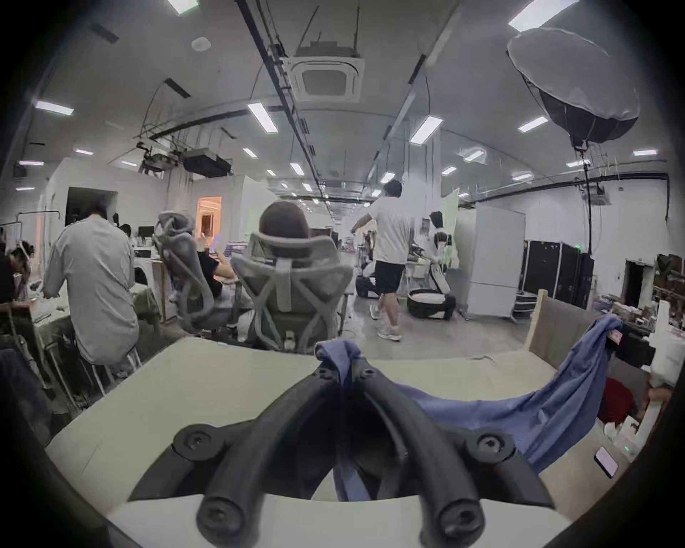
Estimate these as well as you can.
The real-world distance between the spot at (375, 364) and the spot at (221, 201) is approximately 7.05 m.
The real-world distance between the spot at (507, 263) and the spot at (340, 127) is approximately 6.21 m.
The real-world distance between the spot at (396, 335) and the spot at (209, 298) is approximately 1.88 m.
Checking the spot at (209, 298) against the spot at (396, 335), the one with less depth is the spot at (209, 298).
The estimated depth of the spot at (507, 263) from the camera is 2.51 m.
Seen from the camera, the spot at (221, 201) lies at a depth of 5.74 m.
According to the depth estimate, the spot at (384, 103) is 4.20 m from the camera.
